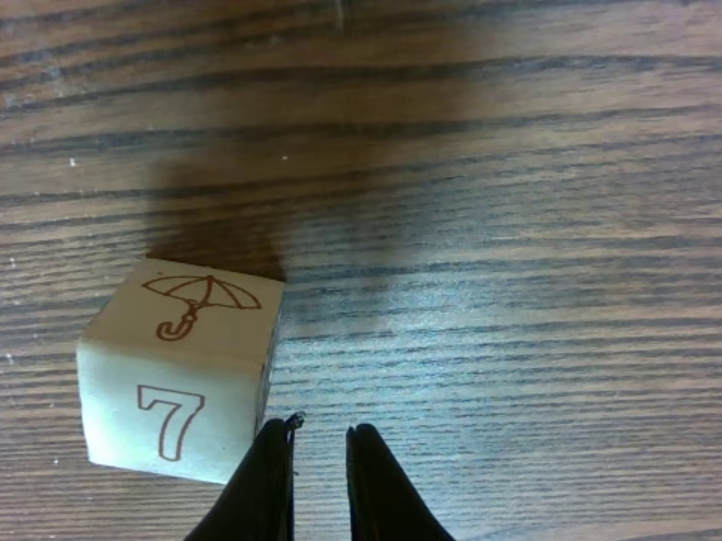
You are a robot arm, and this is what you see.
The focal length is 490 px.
Measured from the camera, the point at <527, 176> is 9 cm away.
Out of the point at <609, 424> and the numbered cube at pixel <178, 373>, the one further from the camera is the point at <609, 424>.
The point at <313, 226> is at a depth of 10 cm.
